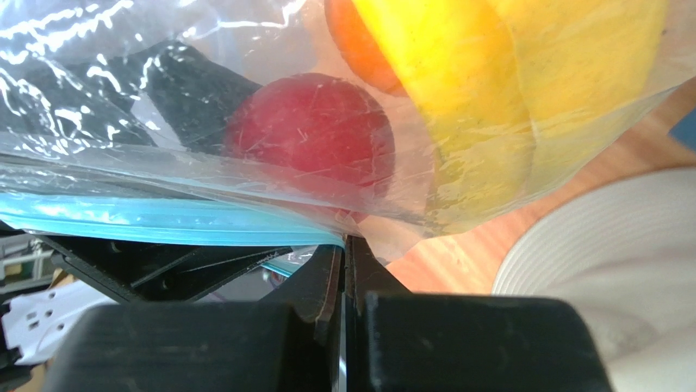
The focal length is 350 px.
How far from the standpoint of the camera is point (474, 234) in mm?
360

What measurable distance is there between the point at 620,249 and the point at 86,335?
30.0cm

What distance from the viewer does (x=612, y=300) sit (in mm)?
217

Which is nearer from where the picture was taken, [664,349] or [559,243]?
[664,349]

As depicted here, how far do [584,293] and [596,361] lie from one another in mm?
245

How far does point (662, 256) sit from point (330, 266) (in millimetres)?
221

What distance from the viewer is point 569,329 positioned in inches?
1.26

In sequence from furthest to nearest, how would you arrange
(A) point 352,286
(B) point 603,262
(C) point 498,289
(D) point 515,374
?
(C) point 498,289 > (B) point 603,262 > (A) point 352,286 > (D) point 515,374

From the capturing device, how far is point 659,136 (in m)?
0.261

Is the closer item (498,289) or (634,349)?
(634,349)

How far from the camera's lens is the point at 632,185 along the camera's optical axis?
0.264 meters

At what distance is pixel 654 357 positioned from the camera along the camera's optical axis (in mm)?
174

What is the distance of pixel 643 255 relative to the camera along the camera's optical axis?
0.216m

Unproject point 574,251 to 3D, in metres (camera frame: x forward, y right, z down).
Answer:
(0.282, 0.188, 0.046)

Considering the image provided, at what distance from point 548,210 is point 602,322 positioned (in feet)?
0.414

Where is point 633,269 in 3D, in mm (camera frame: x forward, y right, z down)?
(214, 179, 46)

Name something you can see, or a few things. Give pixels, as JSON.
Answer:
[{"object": "red apple", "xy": [314, 135]}]

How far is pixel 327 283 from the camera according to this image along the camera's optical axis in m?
0.088
